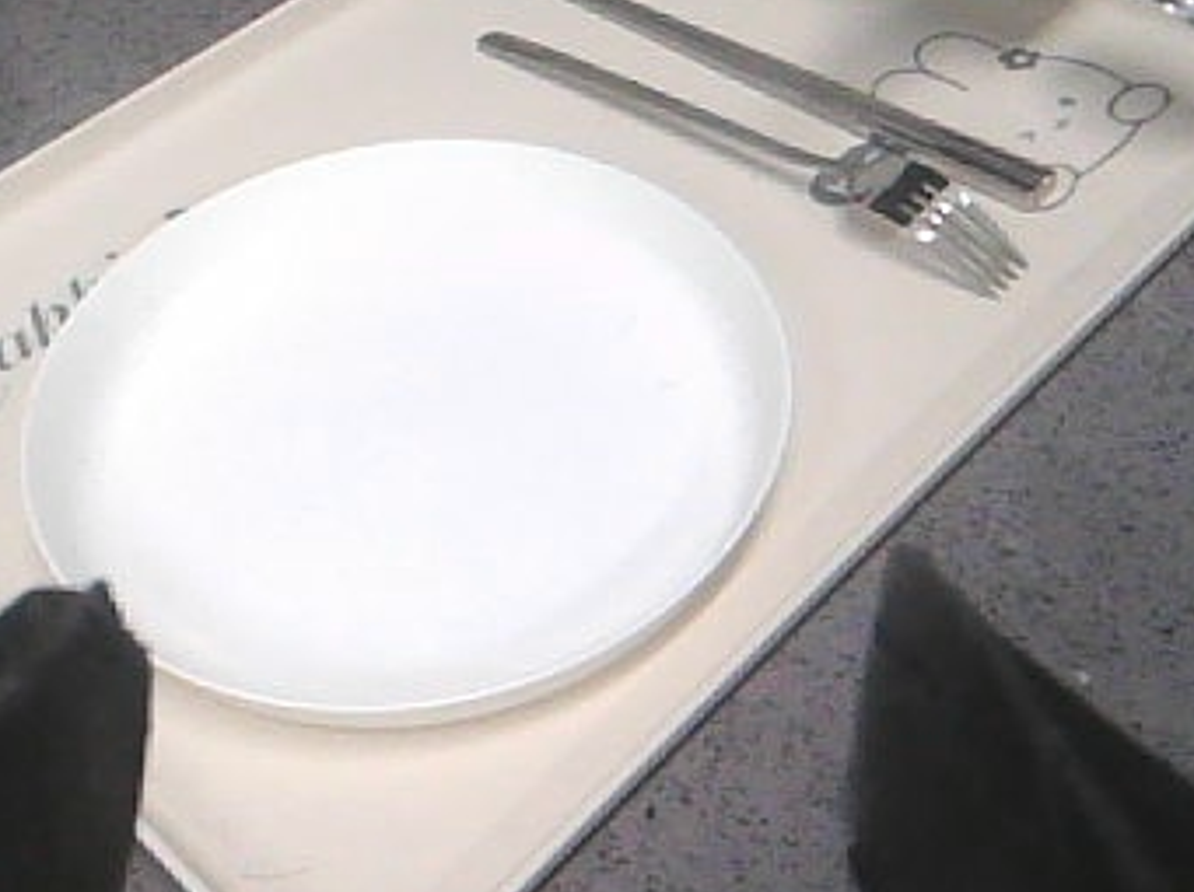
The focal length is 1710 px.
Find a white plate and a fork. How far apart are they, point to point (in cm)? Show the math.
White plate: pixel (414, 418), depth ≈ 42.6 cm
Fork: pixel (961, 243), depth ≈ 45.6 cm
Gap in the image plane ≈ 15.0 cm
Depth gap = 45.6 - 42.6 = 3.0 cm
Straight-line distance = sqrt(gap in the image plane^2 + depth gap^2) = sqrt(15.0^2 + 3.0^2) = 15.3 cm
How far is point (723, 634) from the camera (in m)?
0.38
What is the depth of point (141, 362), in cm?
44.4
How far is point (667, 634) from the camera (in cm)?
37.6
